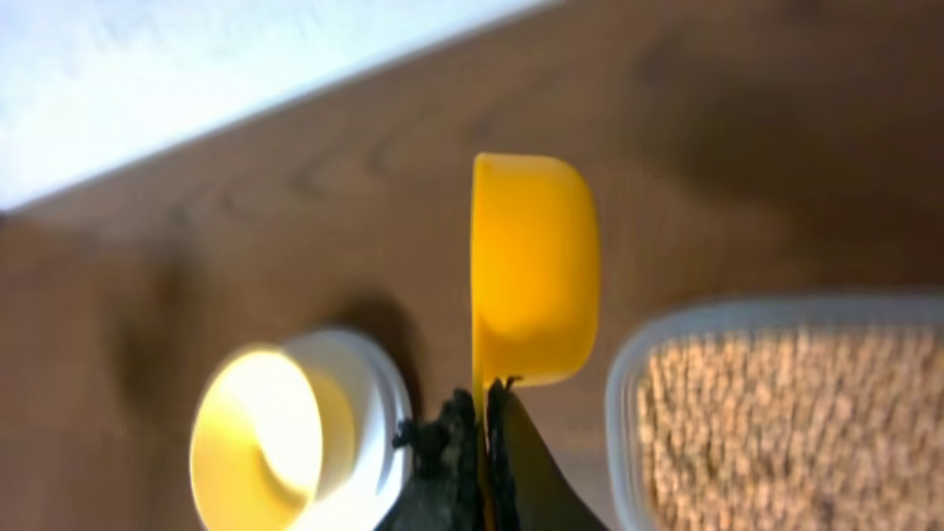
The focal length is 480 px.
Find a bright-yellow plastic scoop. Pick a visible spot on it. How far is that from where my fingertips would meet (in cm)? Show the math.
Where the fingertips would meet: pixel (466, 438), depth ≈ 9.5 cm
Bright-yellow plastic scoop: pixel (536, 236), depth ≈ 10.2 cm
Forward = object depth − fingertip depth = 10.2 − 9.5 = 0.7 cm
Right of the fingertips ≈ 1.5 cm
Down from the fingertips ≈ -4.0 cm
Distance = √(forward² + right² + down²) = √(0.7² + 1.5² + (-4.0)²) = 4.3 cm
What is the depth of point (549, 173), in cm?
11.1
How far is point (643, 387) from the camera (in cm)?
23.2
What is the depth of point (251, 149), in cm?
52.3
